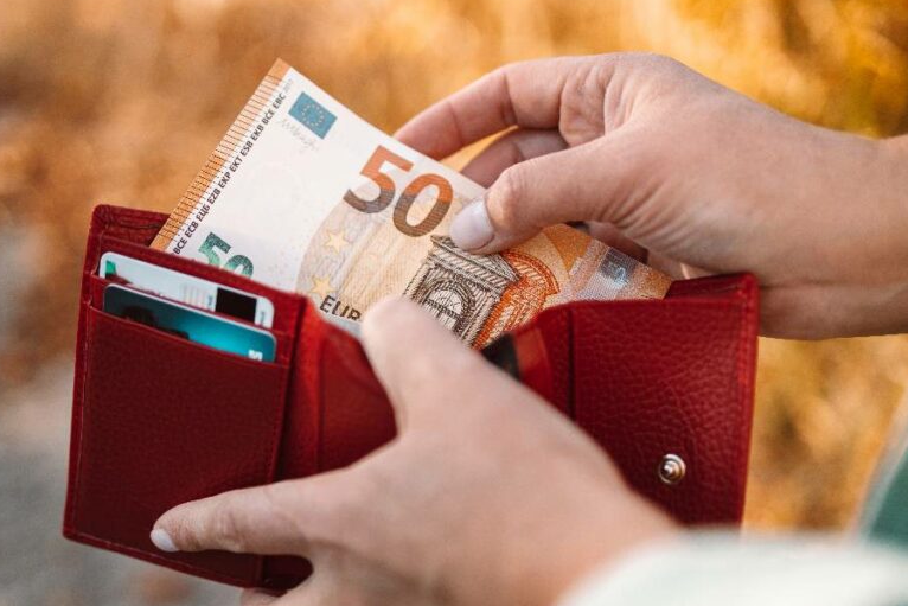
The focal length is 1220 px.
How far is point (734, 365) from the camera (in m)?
0.341
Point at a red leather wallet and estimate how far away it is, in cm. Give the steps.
Position in the image: (344, 410)
Endpoints: (72, 420), (752, 386)
Size in the image = sqrt((752 - 72)^2 + (420 - 386)^2) = 681 px
Actual size: about 19.2 cm
Depth = focal length * actual size / size in the image = 1220 * 19.2 / 681 = 34.4 cm
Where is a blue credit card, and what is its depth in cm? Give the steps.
Position in the image: (190, 324)
Endpoints: (103, 295), (276, 351)
Size in the image = sqrt((276 - 103)^2 + (351 - 295)^2) = 182 px
Actual size: about 5.1 cm
Depth = focal length * actual size / size in the image = 1220 * 5.1 / 182 = 34.2 cm
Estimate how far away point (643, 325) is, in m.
0.341
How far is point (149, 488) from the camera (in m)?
0.366
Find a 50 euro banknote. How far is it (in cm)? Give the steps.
Position in the image: (372, 221)
Endpoints: (204, 170), (663, 293)
Size in the image = sqrt((663 - 204)^2 + (293 - 170)^2) = 475 px
Actual size: about 15.5 cm
Depth = focal length * actual size / size in the image = 1220 * 15.5 / 475 = 39.8 cm
